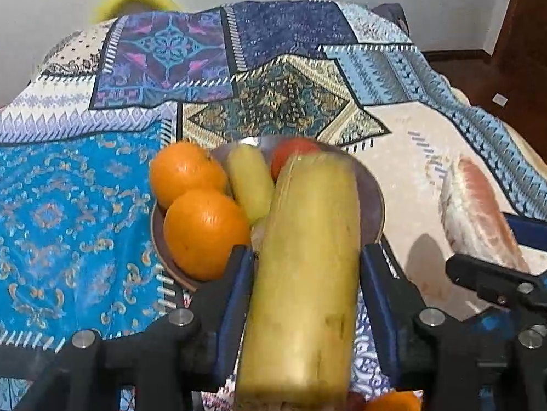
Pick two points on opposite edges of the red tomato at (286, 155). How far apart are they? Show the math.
Physical span ≈ 4.1 cm
Opposite edges: (270, 167), (310, 140)
Apparent span = √((310 − 270)² + (167 − 140)²) = 48 px
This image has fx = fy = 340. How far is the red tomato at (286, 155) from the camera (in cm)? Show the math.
Depth = focal length × physical span ÷ apparent span = 340 × 4.1 ÷ 48 = 29.0 cm
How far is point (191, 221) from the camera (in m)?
0.207
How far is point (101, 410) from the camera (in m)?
0.047
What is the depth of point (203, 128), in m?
0.378
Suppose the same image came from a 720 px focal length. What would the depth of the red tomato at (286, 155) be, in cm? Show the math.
Depth = focal length × physical span ÷ apparent span = 720 × 4.1 ÷ 48 = 61.5 cm
